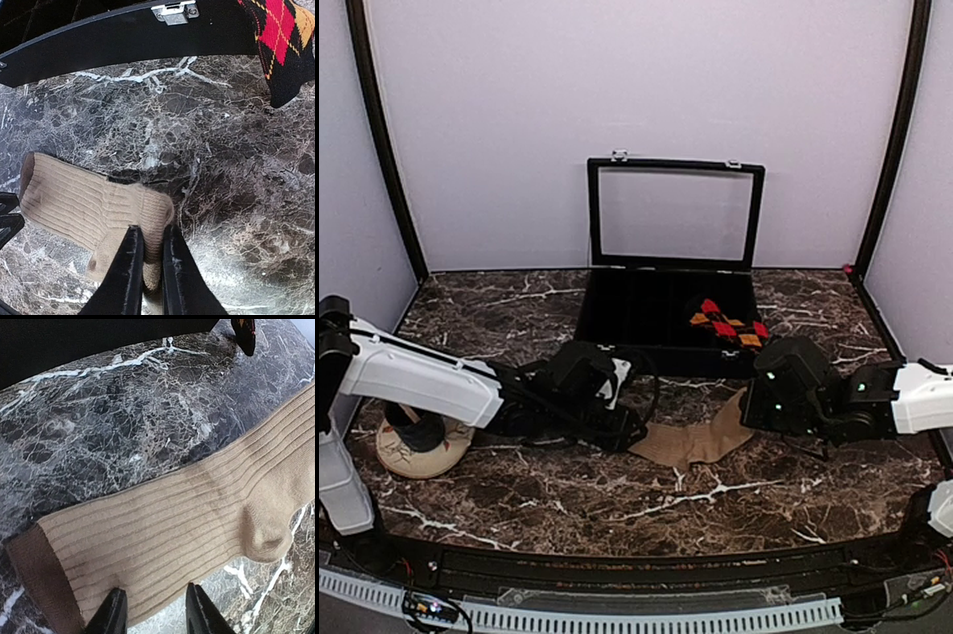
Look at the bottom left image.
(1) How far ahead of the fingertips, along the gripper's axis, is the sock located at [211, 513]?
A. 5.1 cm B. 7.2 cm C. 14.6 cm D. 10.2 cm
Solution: B
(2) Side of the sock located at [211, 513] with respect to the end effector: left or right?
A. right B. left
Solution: A
